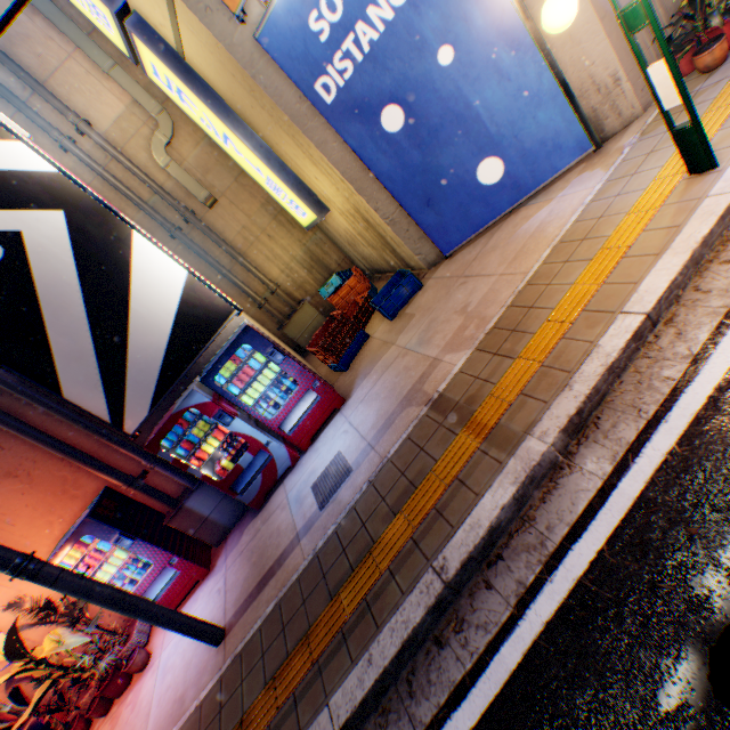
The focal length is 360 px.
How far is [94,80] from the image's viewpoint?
25.4ft

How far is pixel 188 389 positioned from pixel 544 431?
5.21m

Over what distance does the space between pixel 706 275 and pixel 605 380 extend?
1.26m

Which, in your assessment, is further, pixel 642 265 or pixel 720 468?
pixel 642 265

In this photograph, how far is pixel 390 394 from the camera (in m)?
5.36

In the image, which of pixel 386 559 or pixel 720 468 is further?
pixel 386 559

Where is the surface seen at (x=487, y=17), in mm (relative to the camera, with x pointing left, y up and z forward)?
(-1522, 4312, 4531)

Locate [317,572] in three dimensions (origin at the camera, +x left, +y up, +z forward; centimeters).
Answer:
(53, -231, 408)

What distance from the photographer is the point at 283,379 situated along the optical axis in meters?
6.02

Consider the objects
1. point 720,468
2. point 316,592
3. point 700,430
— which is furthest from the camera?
point 316,592

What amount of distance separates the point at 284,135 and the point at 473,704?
25.9 ft

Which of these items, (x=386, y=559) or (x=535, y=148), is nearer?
(x=386, y=559)

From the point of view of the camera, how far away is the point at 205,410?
18.1 feet

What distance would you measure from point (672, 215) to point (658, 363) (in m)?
1.67

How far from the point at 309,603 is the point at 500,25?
7164 mm

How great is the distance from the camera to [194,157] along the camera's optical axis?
28.2ft

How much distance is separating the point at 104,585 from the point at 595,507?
5.00m

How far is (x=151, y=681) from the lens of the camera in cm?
527

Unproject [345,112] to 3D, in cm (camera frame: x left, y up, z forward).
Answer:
(30, 383, 553)

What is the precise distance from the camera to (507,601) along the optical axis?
2654 mm

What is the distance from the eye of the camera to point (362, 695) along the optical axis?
2803 mm

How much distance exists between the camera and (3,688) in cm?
613

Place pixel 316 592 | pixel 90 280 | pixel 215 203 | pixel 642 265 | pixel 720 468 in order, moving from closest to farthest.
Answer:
pixel 720 468
pixel 642 265
pixel 316 592
pixel 90 280
pixel 215 203
